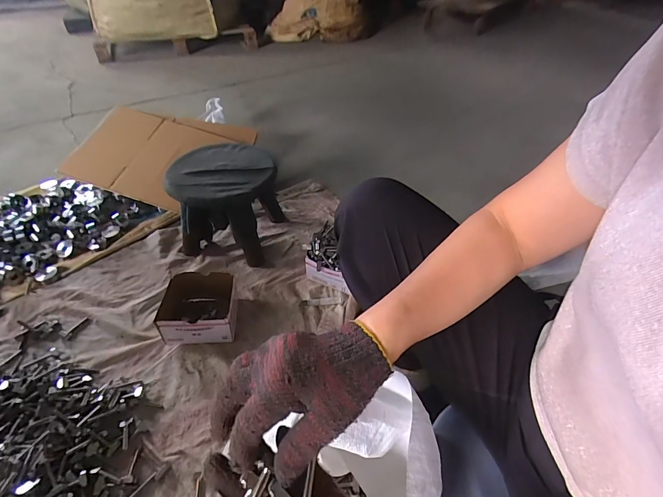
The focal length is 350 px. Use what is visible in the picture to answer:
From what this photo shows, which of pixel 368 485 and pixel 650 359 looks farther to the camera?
pixel 368 485

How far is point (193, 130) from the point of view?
1.25 m

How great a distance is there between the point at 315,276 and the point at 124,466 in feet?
1.69

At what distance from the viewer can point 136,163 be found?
53.51 inches

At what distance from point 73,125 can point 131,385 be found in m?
1.39

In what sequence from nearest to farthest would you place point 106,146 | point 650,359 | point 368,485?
point 650,359, point 368,485, point 106,146

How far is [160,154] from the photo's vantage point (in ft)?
4.41

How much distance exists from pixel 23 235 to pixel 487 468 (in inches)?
48.33

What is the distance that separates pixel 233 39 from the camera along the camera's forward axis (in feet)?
7.72

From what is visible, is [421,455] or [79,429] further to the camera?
[79,429]

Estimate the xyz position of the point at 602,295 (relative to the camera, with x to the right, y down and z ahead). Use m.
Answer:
(0.168, 0.029, 0.220)

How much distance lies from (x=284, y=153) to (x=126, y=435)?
1040mm

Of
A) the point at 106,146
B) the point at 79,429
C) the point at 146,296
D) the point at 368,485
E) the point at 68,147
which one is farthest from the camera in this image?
the point at 68,147

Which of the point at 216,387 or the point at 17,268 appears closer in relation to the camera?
the point at 216,387

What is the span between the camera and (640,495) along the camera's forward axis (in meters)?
0.24

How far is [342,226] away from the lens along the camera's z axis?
0.45 metres

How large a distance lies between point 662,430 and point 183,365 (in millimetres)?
747

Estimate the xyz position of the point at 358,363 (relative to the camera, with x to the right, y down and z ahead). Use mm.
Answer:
(20, 86, 265)

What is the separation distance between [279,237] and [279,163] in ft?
1.44

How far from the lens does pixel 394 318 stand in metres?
0.29

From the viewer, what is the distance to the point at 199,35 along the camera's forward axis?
2.33m

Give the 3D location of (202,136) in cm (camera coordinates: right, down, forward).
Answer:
(-46.0, -40.0, 127.0)

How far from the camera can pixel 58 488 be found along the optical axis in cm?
55.7
